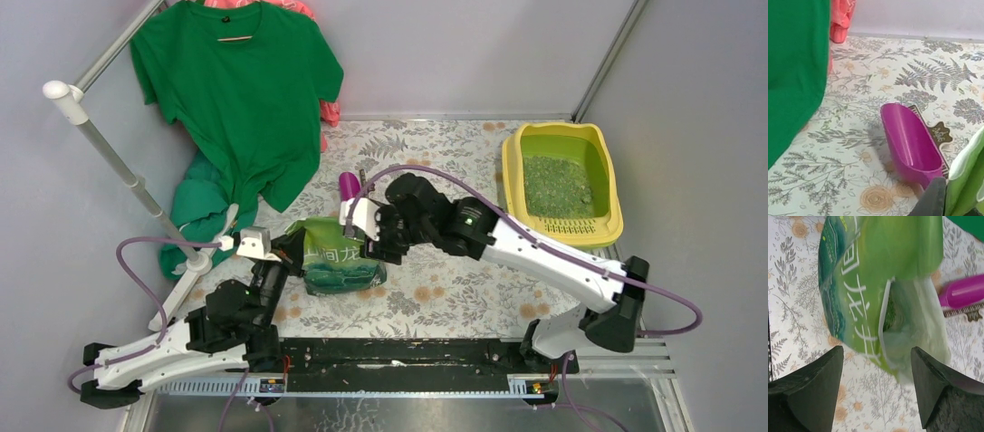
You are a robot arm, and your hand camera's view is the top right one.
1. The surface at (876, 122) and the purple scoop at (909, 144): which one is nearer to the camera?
the purple scoop at (909, 144)
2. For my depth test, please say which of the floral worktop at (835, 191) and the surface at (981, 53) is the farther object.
the surface at (981, 53)
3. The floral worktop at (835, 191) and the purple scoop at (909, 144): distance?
10.5 centimetres
